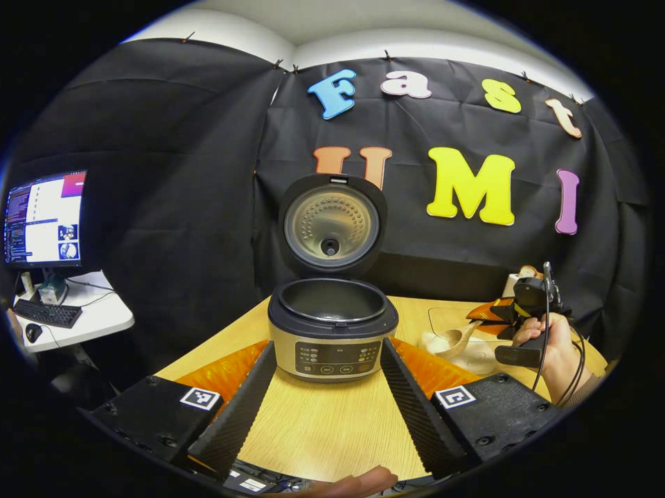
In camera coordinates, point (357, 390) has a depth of 0.275 meters.
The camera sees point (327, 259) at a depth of 0.454 meters.
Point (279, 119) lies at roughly 0.858 meters from the camera.
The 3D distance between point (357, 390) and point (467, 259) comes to 0.591 meters.
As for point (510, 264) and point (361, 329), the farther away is point (510, 264).
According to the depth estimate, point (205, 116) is 0.641 meters from the camera.
